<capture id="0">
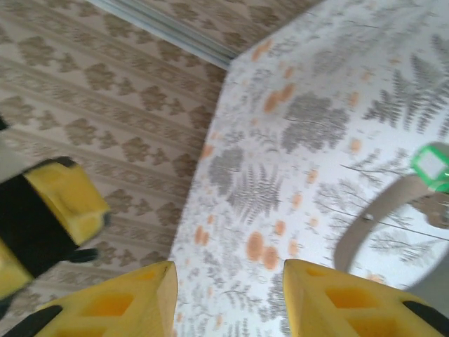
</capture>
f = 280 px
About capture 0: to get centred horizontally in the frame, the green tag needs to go left.
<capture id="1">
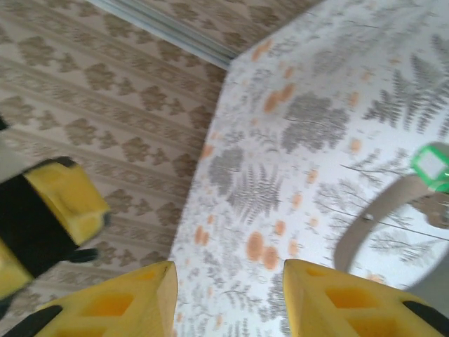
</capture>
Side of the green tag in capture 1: right.
